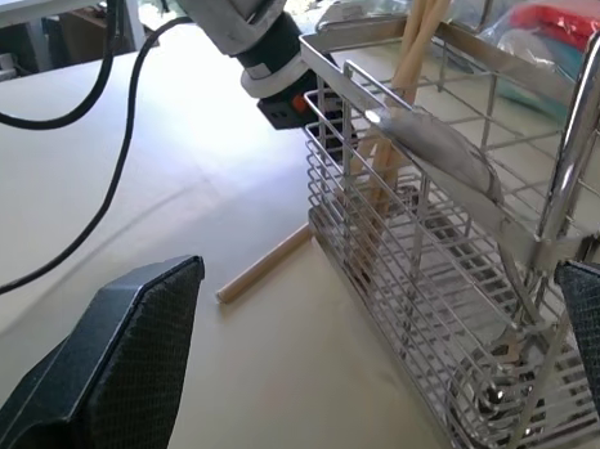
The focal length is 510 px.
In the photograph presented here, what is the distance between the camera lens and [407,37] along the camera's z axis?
0.293 meters

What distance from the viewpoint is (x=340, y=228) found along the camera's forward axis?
322mm

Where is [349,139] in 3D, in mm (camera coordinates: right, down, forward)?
(26, -44, 268)

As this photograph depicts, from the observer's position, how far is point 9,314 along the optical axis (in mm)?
322

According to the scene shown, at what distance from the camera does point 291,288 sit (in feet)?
1.091

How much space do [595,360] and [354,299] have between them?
23.3 centimetres

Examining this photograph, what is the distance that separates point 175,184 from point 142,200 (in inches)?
1.30

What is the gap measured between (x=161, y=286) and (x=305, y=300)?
0.246 meters

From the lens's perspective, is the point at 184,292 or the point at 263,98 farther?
the point at 263,98

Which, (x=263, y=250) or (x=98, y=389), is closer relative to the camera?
(x=98, y=389)

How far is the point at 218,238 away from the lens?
38.0 cm

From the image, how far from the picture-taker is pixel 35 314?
1.055 feet

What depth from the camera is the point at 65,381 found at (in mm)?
61

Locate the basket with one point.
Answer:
[451, 295]

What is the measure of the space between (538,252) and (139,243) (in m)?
0.306

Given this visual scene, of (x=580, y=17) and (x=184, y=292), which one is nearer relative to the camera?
(x=184, y=292)

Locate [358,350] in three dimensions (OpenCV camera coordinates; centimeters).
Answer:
(3.3, 7.2, 28.8)

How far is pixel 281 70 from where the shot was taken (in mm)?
357
